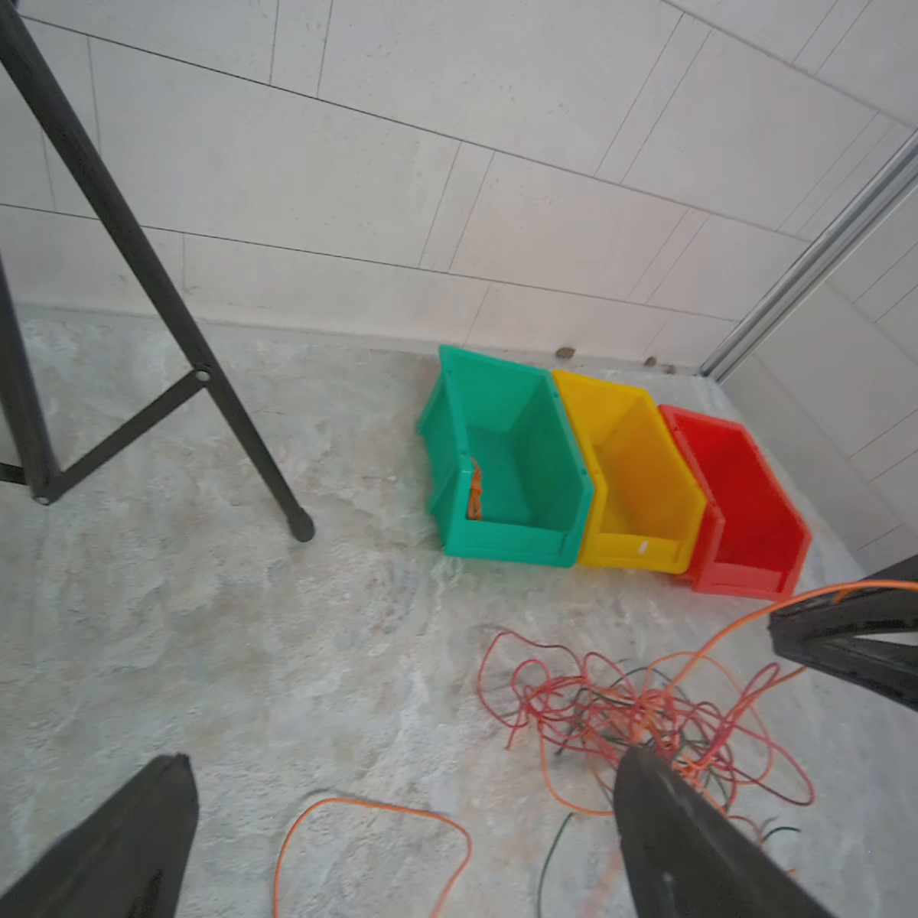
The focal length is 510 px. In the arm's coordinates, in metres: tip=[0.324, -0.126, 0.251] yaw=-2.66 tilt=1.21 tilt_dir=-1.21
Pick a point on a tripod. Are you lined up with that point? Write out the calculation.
Tripod: pixel (38, 467)
Spot straight below the gripper: (261, 895)
Gap right in the picture: about -0.172 m
Gap up in the picture: about 0.184 m
Picture right, in the arm's axes = (cos(yaw), sin(yaw)) = (cos(-2.66), sin(-2.66)) = (-0.886, -0.463)
Picture up, in the arm's axes = (-sin(yaw), cos(yaw)) = (0.463, -0.886)
Move = gap right * picture right + gap up * picture up = -0.172 * (-0.886, -0.463) + 0.184 * (0.463, -0.886) = (0.238, -0.083) m
Goal = tip + move = (0.324, -0.126) + (0.238, -0.083) = (0.562, -0.209) m
Length of the move = sqrt(0.238^2 + (-0.083)^2) = 0.252 m
Lined up (within 0.02 m)? 0.252 >= 0.02, so no
